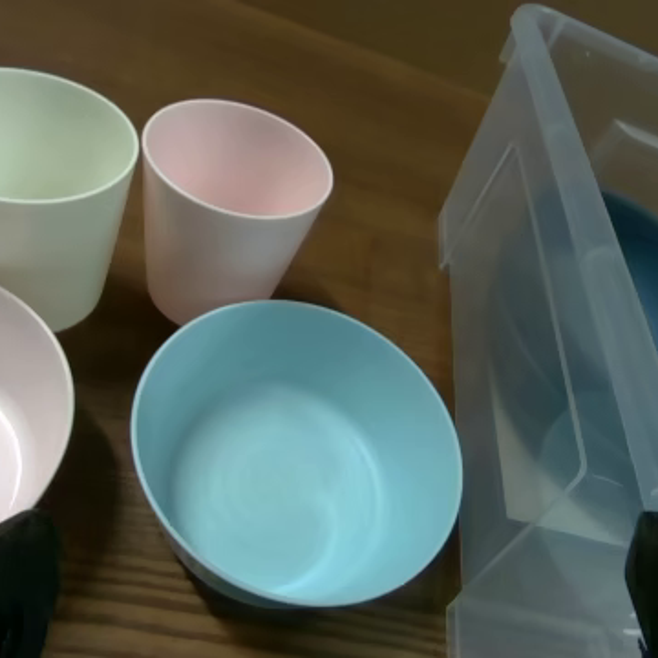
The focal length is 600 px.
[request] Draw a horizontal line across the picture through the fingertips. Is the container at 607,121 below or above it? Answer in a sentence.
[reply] The container at 607,121 appears above the fingertips in the picture.
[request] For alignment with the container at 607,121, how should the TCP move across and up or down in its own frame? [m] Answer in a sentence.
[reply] The gripper should go 0.160 m to the right and 0.028 m up.
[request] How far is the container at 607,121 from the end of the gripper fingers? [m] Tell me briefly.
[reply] 0.352 m in a straight line.
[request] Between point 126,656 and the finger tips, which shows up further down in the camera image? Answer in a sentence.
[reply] In the camera image, point 126,656 appears further down.
